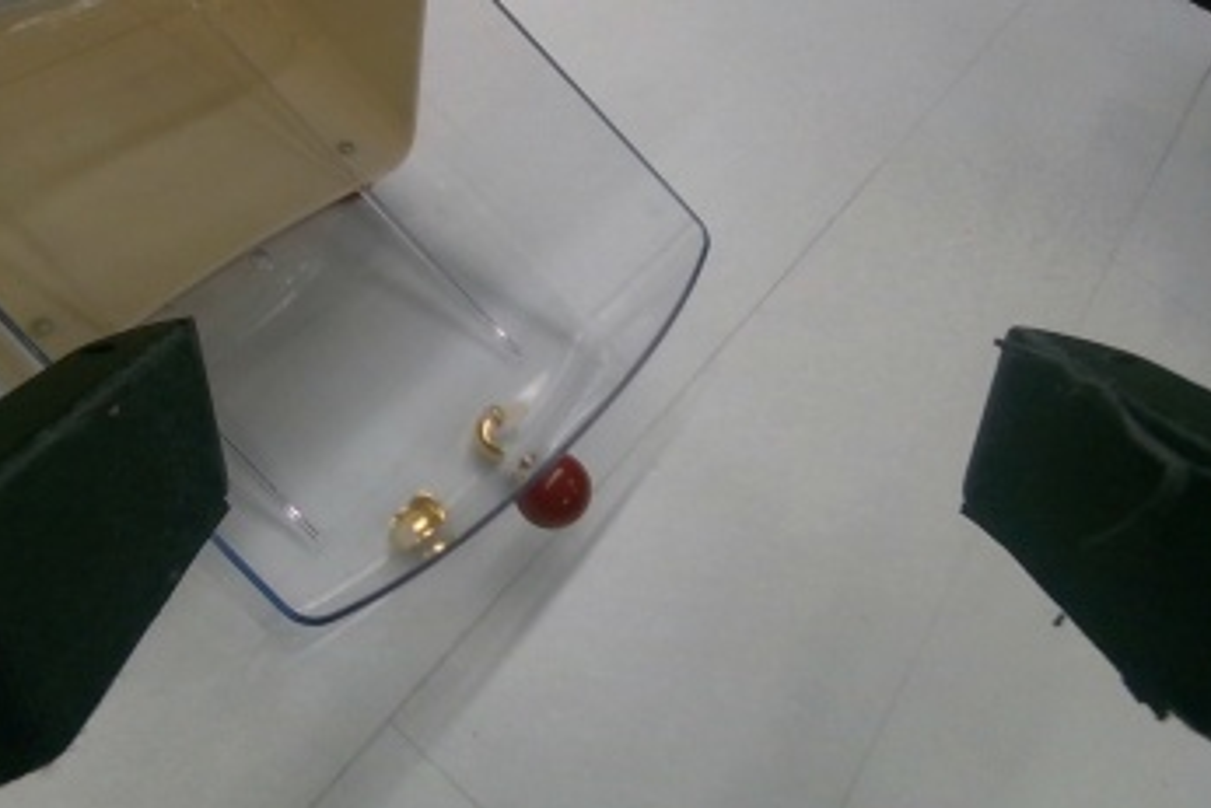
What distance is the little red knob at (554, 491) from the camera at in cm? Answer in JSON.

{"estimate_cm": 16.3}

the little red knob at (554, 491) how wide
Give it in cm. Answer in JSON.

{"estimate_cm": 1.6}

